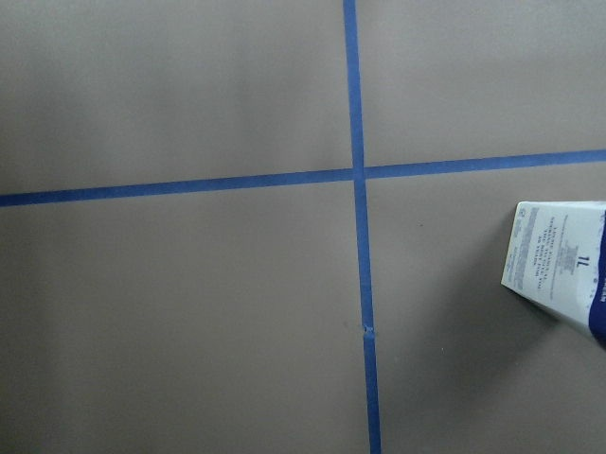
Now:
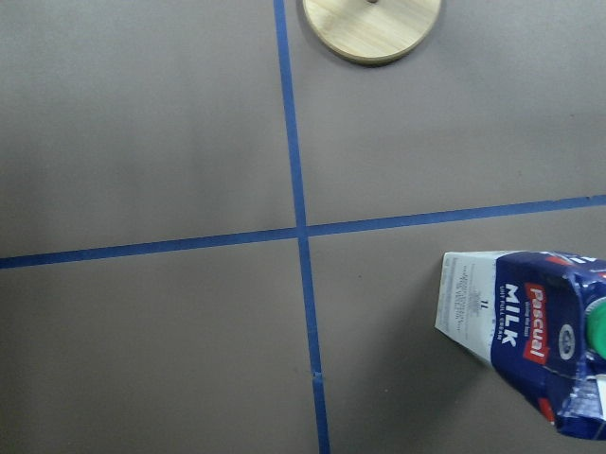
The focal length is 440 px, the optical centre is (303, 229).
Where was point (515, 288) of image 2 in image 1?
out of view
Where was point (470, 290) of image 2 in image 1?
[560, 245]
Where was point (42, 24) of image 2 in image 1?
out of view
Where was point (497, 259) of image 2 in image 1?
[604, 210]
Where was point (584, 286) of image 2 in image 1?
out of view
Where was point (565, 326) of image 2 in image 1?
out of view
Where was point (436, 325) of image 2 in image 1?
[504, 282]
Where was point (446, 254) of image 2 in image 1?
[520, 204]
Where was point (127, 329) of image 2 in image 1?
[163, 275]
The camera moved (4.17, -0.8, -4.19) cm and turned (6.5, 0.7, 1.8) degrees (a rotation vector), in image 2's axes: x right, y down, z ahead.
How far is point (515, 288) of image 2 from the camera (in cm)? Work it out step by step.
Same point in image 1: out of view, so can't triangulate
Estimated depth: about 27.4 cm
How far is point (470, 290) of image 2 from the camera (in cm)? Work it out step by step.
Same point in image 1: (560, 245)
Lens distortion: small
With the camera's turn undone = (560, 245) rotated by (-6.5, -0.7, -1.8) degrees = (556, 287)
Shift in x = 556 - 470 = 86 px
Pixels from centre = 556 - 303 = 253 px
Depth = (focal length * move right - pixels from centre * move ahead) / shift = (440 * 4.17 - 253 * (-4.19)) / 86 = (1834.8 - (-1060.07)) / 86 = 2894.87 / 86 = 33.7 cm
